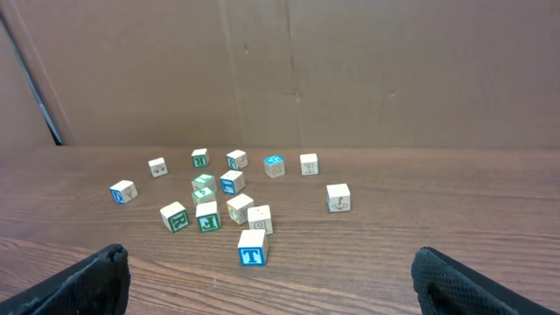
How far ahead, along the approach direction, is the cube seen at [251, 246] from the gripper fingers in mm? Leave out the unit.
186
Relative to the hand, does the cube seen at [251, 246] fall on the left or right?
left
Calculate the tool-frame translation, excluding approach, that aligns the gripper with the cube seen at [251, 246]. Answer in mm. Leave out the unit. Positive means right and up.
-31, -162
